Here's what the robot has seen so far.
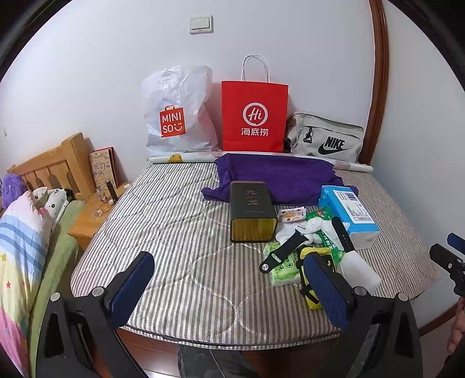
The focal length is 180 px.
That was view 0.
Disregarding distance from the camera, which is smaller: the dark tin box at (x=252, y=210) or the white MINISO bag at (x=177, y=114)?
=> The dark tin box
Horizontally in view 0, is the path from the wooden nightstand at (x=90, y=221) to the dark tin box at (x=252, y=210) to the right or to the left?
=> Right
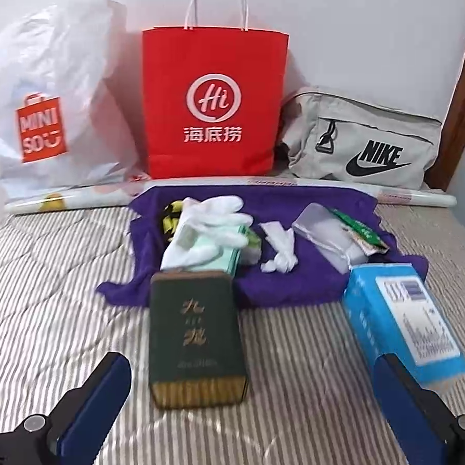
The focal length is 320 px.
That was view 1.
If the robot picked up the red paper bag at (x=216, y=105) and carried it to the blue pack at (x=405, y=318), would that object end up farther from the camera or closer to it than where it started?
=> Closer
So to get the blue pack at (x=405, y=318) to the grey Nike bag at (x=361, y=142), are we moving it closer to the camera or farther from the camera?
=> Farther
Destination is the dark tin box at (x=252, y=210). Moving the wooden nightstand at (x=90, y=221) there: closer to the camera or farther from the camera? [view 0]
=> Closer
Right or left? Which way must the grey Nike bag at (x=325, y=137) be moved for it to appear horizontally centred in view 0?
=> Left
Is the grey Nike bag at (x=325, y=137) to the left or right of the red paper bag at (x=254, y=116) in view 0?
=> Right
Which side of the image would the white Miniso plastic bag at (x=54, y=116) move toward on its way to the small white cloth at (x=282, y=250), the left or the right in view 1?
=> Right
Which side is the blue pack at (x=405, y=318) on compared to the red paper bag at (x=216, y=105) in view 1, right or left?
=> Right
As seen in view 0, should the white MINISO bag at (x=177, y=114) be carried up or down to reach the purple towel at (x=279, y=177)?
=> Down
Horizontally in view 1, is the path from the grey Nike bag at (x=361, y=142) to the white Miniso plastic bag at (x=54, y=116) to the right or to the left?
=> Left
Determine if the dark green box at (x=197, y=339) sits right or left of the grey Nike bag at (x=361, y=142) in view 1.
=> Left
